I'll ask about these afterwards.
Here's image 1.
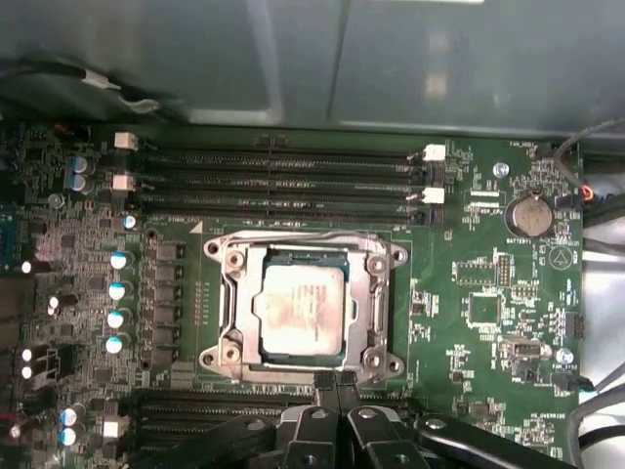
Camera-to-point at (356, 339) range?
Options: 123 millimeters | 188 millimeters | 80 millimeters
188 millimeters

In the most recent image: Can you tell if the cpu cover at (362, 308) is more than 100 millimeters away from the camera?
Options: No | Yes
Yes

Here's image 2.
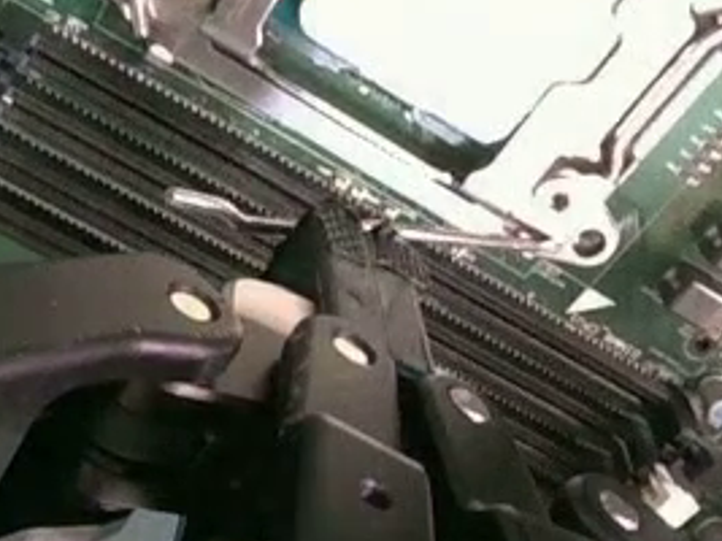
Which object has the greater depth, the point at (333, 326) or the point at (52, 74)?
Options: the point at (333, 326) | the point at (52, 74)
the point at (52, 74)

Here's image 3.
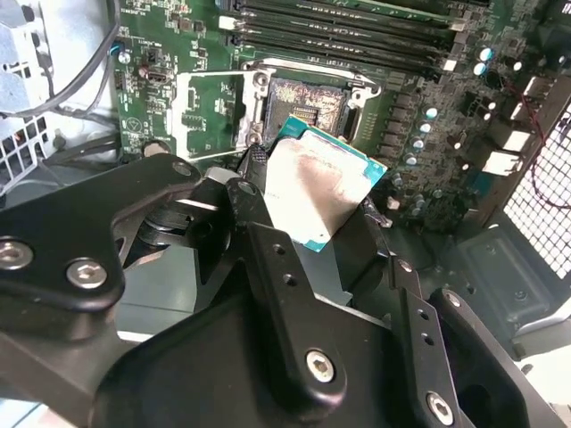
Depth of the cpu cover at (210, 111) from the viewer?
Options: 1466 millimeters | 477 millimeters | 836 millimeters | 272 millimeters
272 millimeters

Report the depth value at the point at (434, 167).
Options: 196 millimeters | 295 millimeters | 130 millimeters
295 millimeters

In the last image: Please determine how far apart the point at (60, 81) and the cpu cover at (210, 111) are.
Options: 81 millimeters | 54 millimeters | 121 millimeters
121 millimeters

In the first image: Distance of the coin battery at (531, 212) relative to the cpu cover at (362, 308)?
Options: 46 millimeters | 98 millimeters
98 millimeters

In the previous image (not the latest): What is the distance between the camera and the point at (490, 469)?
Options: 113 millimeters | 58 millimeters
113 millimeters

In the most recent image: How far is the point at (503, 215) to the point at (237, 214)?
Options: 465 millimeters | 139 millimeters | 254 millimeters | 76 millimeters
254 millimeters

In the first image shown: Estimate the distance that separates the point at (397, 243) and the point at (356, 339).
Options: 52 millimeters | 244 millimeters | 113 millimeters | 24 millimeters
52 millimeters

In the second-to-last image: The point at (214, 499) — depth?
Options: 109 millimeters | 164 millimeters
109 millimeters

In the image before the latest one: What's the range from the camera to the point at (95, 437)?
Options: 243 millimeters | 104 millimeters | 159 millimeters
104 millimeters

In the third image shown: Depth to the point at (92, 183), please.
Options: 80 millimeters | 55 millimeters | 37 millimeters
80 millimeters

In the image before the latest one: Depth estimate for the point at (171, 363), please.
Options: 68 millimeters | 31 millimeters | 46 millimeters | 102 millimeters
102 millimeters

